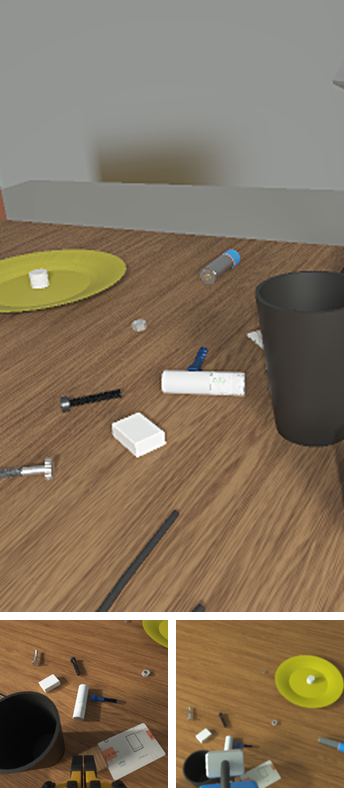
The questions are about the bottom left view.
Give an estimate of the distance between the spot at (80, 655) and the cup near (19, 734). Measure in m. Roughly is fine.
I get 0.22 metres.

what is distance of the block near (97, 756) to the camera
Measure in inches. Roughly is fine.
I'd say 7 inches.

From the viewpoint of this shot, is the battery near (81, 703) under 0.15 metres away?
no

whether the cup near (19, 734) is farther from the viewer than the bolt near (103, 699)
no

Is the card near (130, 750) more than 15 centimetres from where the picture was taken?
yes

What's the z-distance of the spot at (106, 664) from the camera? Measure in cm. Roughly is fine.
Depth: 29 centimetres.

